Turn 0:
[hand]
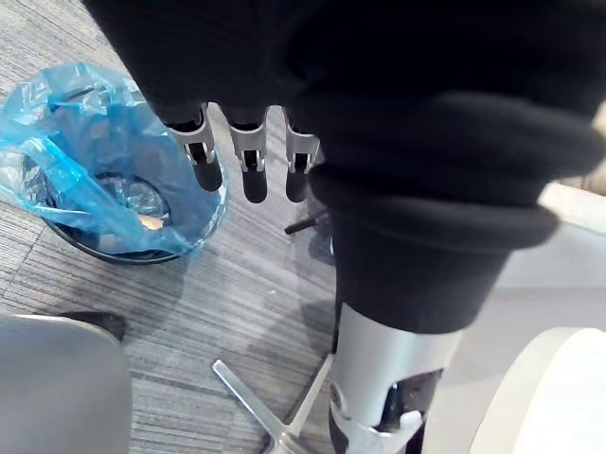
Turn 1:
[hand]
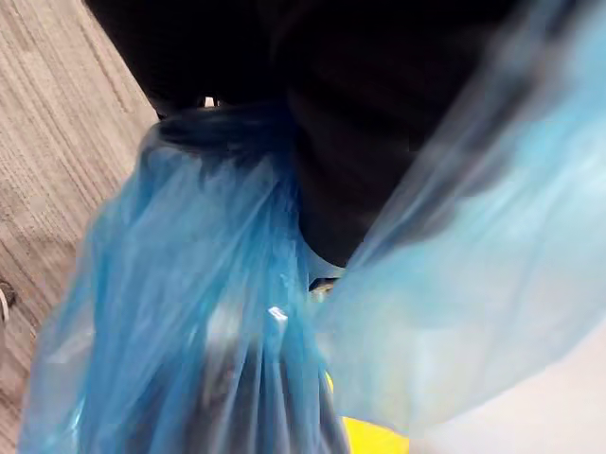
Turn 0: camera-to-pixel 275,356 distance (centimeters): 66.0
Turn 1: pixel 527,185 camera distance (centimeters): 7.3
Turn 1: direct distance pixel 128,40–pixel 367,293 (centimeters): 8.6
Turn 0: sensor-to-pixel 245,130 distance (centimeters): 13.7
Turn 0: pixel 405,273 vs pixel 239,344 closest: pixel 405,273
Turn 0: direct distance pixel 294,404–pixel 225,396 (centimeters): 16.5
